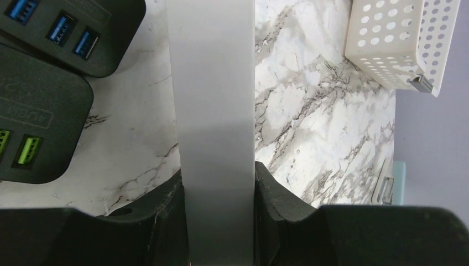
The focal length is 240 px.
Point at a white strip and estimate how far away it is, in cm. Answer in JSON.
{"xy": [210, 24], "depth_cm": 8.2}
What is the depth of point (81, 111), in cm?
10.4
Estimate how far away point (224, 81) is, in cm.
8.8
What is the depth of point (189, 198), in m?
0.101
